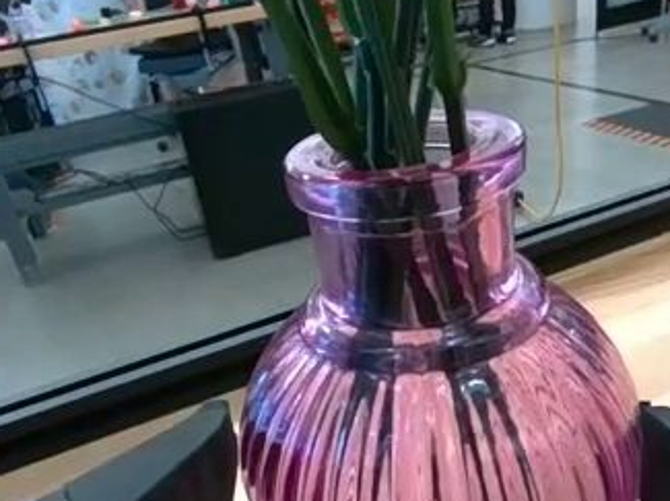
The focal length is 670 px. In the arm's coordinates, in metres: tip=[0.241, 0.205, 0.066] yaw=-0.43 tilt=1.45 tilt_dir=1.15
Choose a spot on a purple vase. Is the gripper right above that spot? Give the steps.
Purple vase: at (442, 440)
Where the gripper would land: (438, 432)
Error right in the picture ≈ 0.000 m
Error up in the picture ≈ -0.020 m
Picture right, in the arm's axes = (cos(yaw), sin(yaw)) = (cos(-0.43), sin(-0.43)) = (0.909, -0.417)
Picture up, in the arm's axes = (-sin(yaw), cos(yaw)) = (0.417, 0.909)
Move = error right × picture right + error up × picture up = 0.000 × (0.909, -0.417) + (-0.020) × (0.417, 0.909) = (-0.008, -0.018) m
Target = tip + move = (0.241, 0.205) + (-0.008, -0.018) = (0.233, 0.187) m
Length of the move = √((-0.008)² + (-0.018)²) = 0.01970 m
Lined up (within 0.02 m)? 0.01970 < 0.02, so yes
